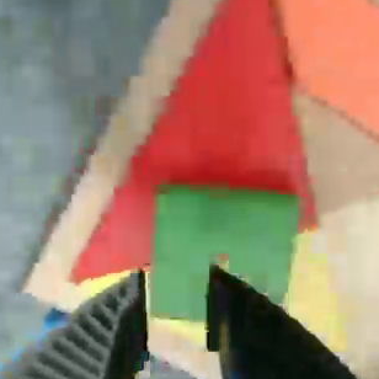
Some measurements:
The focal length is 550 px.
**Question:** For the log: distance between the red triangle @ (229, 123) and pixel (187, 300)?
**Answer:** 2 inches

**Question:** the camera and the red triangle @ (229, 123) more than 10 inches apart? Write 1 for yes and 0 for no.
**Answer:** 0

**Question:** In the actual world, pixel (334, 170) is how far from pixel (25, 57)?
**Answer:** 3 inches

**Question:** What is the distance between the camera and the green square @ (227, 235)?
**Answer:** 5 inches

